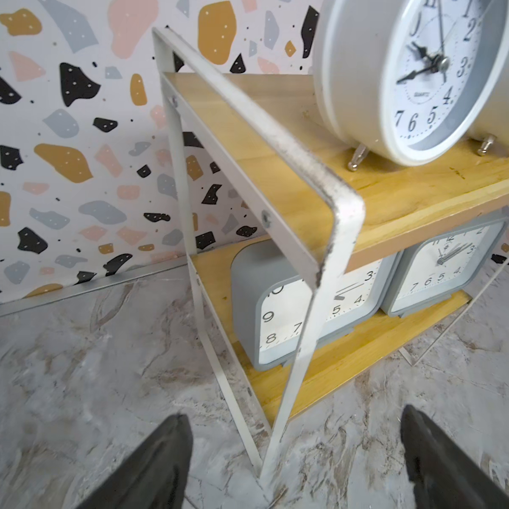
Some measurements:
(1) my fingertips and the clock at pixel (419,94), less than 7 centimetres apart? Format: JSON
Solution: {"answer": false}
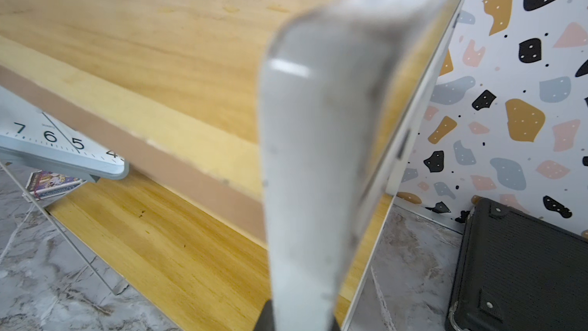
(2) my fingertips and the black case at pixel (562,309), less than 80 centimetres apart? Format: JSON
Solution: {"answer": true}
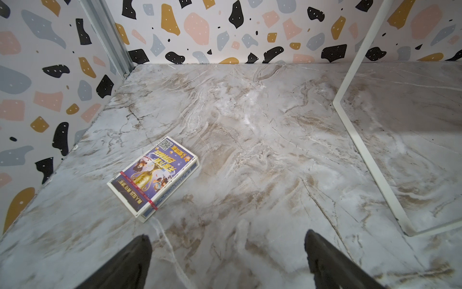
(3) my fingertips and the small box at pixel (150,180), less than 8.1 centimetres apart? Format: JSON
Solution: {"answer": false}
